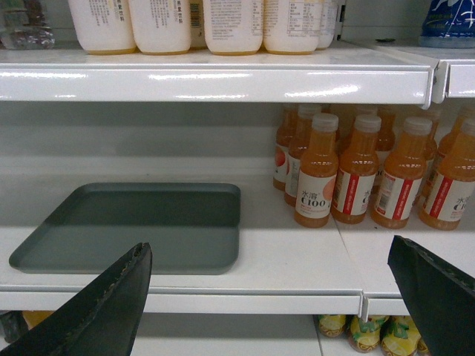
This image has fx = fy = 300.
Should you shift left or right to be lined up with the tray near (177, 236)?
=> Left!
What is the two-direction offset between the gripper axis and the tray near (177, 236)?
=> Left 12.4 cm and down 25.6 cm
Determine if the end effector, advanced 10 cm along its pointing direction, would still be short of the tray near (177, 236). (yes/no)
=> Yes
